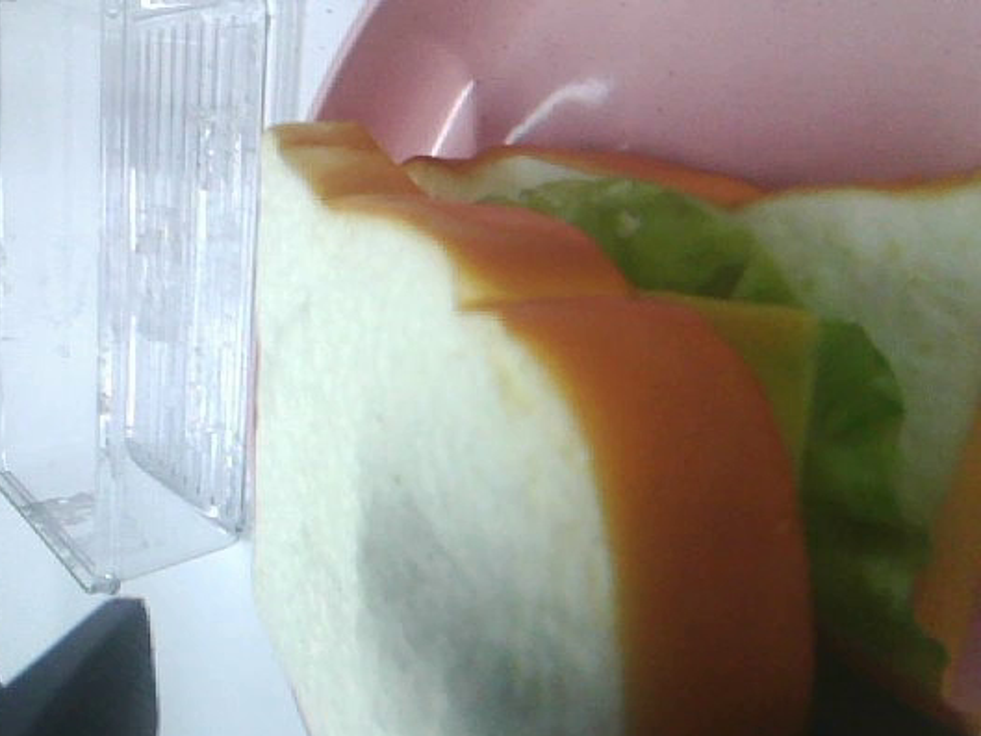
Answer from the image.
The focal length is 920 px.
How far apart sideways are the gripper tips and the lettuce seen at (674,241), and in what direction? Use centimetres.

Right by 4.1 centimetres.

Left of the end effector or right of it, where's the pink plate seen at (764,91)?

Right.

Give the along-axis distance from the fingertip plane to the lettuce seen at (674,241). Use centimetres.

2.9 centimetres.

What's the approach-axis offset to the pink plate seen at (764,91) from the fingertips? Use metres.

0.051 metres.

